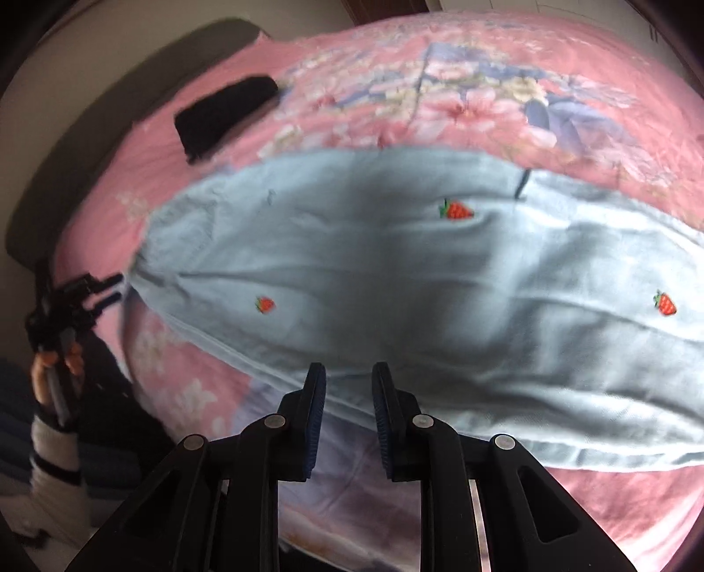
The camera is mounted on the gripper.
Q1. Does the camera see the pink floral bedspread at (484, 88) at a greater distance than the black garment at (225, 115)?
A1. nope

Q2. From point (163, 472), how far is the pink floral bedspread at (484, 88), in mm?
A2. Approximately 390 millimeters.

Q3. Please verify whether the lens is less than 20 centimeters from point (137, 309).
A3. nope

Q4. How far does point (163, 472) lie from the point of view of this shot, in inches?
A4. Its depth is about 1.9 inches.

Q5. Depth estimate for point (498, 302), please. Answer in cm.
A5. Somewhere near 12.2 centimeters.

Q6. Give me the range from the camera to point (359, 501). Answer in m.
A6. Approximately 0.106 meters.

